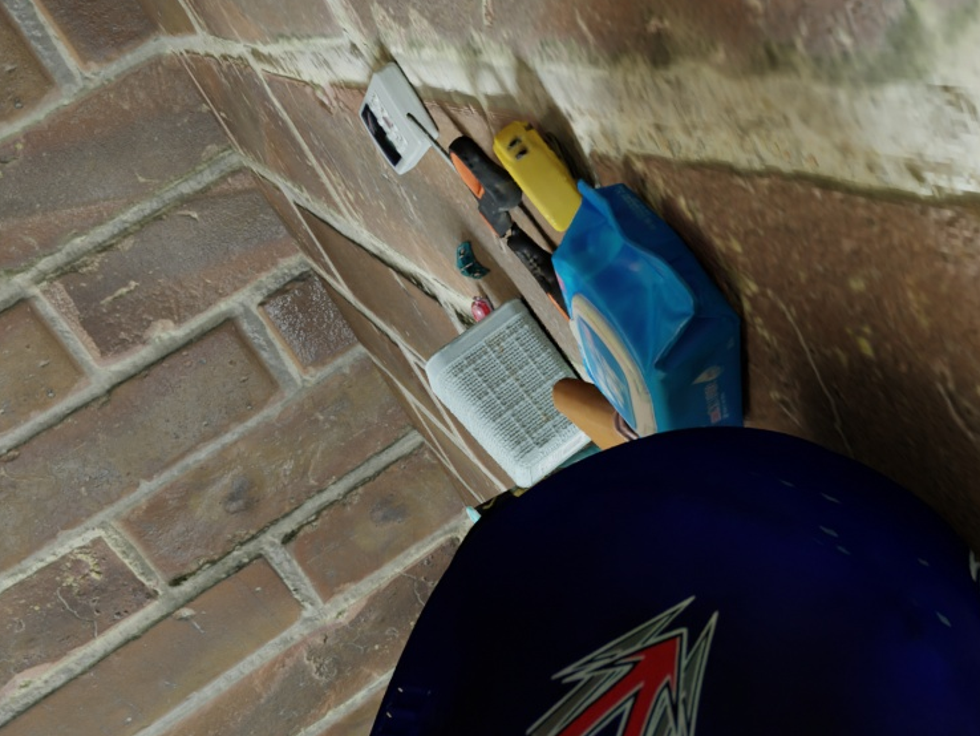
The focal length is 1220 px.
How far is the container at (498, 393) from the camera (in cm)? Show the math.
Edge pixels: (463, 331), (561, 465)
Real size ≈ 12.8 cm
Size in pixels = sqrt((561 - 463)^2 + (465 - 331)^2) = 166 px
Distance = focal length * real size / size in pixels = 1220 * 12.8 / 166 = 94.1 cm
